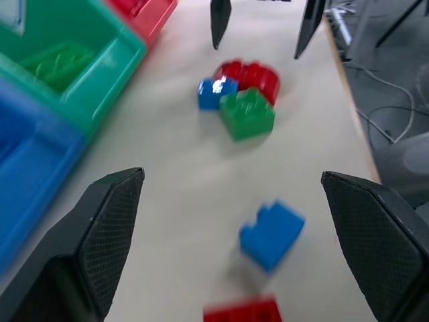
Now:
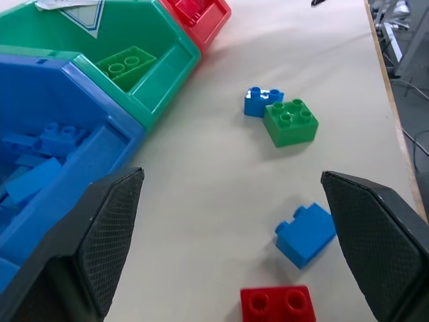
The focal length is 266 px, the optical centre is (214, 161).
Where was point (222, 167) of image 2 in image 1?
[178, 169]
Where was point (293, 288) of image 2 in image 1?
[260, 303]
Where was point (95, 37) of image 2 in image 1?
[22, 32]
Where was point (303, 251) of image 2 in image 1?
[269, 255]
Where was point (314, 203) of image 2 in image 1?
[277, 200]
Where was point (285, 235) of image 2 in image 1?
[250, 238]
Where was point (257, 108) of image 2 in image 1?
[211, 101]
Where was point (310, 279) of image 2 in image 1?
[278, 284]
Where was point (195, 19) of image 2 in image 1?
[137, 8]
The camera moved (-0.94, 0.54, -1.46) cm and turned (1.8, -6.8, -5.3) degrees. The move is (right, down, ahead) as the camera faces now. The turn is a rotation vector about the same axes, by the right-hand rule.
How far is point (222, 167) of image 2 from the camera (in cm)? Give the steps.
Match in image 1: (178, 169)
Lens distortion: small
Without the rotation = (178, 169) rotated by (-1.8, 6.8, 5.3) degrees = (209, 175)
Shift in x = 209 - 222 = -13 px
Pixels from centre = 209 - 214 = -5 px
Depth = (focal length × move right - pixels from centre × move ahead) / shift = (266 × (-0.94) - (-5) × (-1.46)) / (-13) = (-250.04 - 7.3) / (-13) = -257.34 / (-13) = 19.8 cm
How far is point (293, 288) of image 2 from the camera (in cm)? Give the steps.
Match in image 1: (260, 303)
Lens distortion: small
Without the rotation = (260, 303) rotated by (-1.8, 6.8, 5.3) degrees = (280, 323)
Shift in y = 323 - 288 = 35 px
Pixels from centre = 323 - 161 = 162 px
Depth = (focal length × move down - pixels from centre × move ahead) / shift = (266 × 0.54 - 162 × (-1.46)) / 35 = (143.64 - (-236.52)) / 35 = 380.16 / 35 = 10.9 cm
